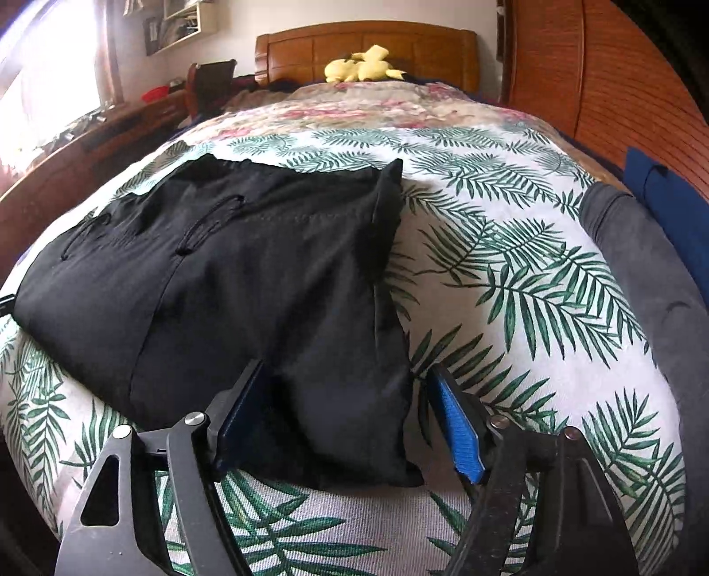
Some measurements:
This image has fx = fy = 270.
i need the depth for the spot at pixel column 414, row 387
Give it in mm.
131 millimeters

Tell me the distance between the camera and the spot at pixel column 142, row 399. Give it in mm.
105 millimeters

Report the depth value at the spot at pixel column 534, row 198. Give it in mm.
261 millimeters

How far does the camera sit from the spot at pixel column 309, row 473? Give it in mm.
96 millimeters

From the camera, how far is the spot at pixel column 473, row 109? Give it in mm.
603 millimeters

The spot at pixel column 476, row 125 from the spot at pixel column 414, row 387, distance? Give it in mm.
628 millimeters

